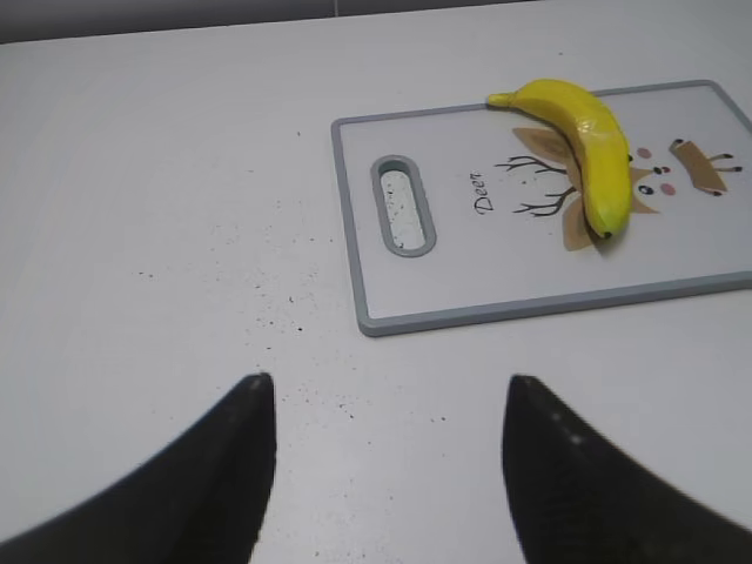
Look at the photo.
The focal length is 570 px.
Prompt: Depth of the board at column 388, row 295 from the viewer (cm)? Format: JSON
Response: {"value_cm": 39.0}

